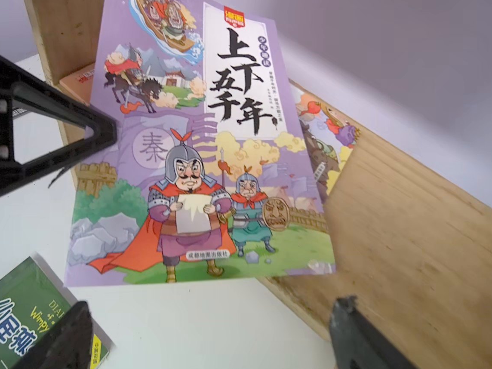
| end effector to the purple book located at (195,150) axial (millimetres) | 126 |
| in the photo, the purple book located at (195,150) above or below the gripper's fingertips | above |
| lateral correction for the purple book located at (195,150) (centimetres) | 1.1 left |
